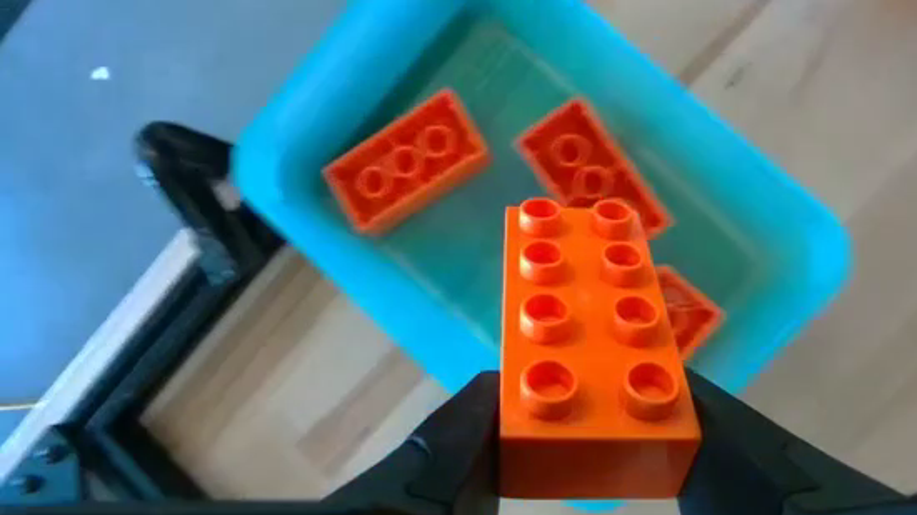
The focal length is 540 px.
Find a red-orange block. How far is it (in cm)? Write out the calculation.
Position in the image: (587, 340)
Edge pixels: (502, 349), (679, 349)
Span in pixels = 679 − 502 = 177 px
Actual span ≈ 3.1 cm
Distance = focal length × actual span ÷ span in pixels = 540 × 3.1 ÷ 177 = 9.5 cm
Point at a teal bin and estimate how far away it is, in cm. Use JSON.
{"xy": [784, 235], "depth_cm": 20.3}
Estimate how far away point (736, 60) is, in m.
0.23
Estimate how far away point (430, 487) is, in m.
0.06
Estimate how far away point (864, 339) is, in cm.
22.8
